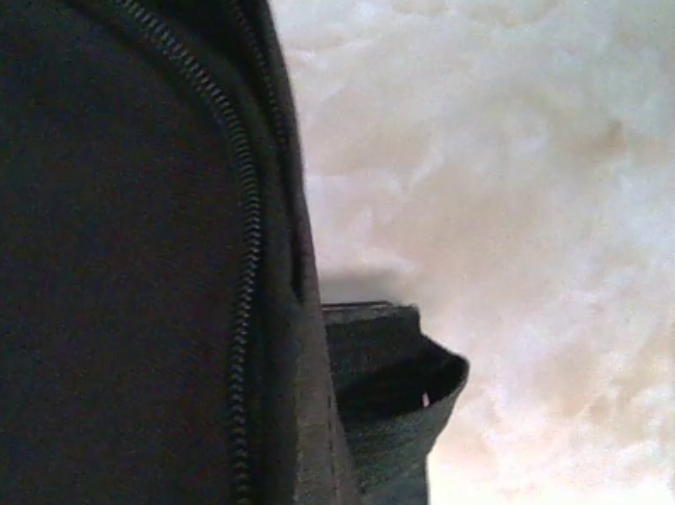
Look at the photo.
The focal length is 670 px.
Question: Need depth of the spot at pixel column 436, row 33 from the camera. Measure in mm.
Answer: approximately 237 millimeters

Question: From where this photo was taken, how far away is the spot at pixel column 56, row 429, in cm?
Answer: approximately 17.5 centimeters

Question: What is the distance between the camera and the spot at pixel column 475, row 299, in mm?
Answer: approximately 228 millimeters

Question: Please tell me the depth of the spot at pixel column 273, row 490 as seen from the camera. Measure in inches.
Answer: approximately 3.3 inches

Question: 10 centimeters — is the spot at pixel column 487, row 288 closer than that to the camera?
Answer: no

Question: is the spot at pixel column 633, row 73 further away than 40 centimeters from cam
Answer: no

